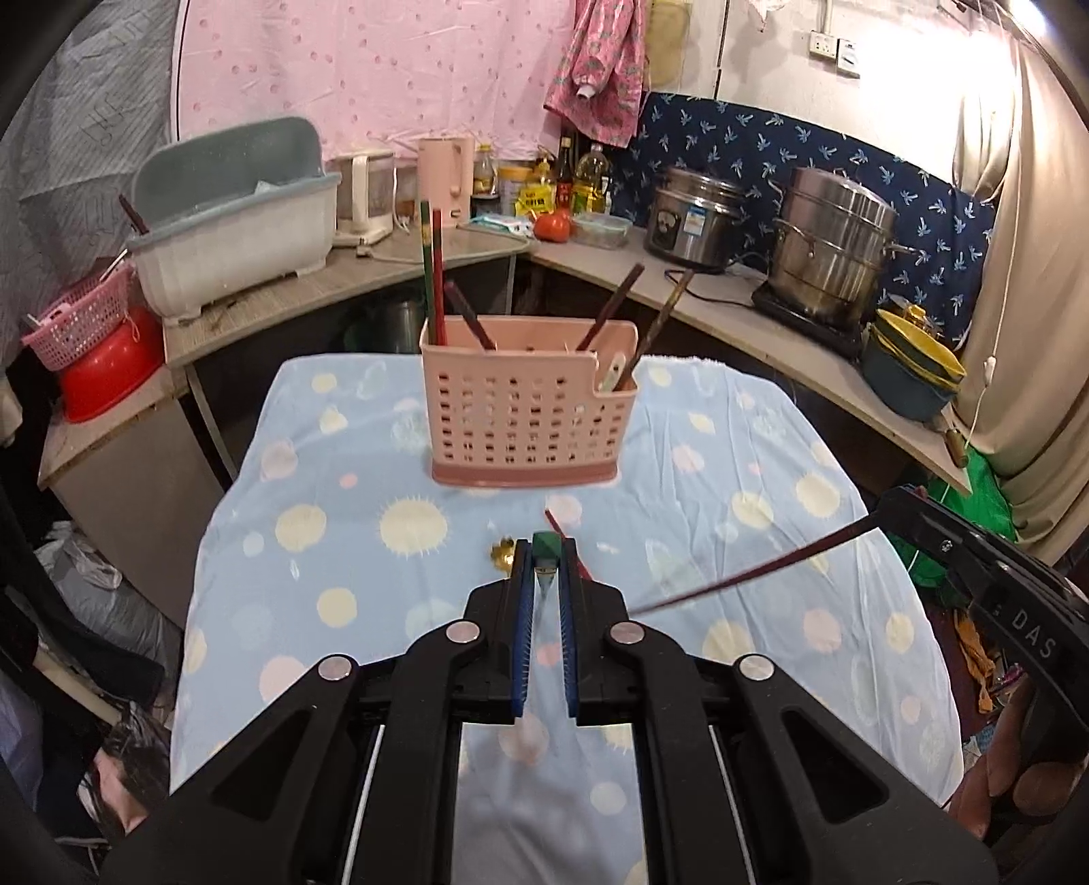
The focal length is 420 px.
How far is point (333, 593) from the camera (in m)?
0.29
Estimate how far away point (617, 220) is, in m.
1.05
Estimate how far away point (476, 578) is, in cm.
32.4
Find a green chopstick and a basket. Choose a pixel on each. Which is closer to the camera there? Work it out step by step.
Green chopstick: at (429, 253), depth ≈ 31.4 cm
Basket: at (516, 416), depth ≈ 35.3 cm
Depths: 31.4 < 35.3
Closer: green chopstick
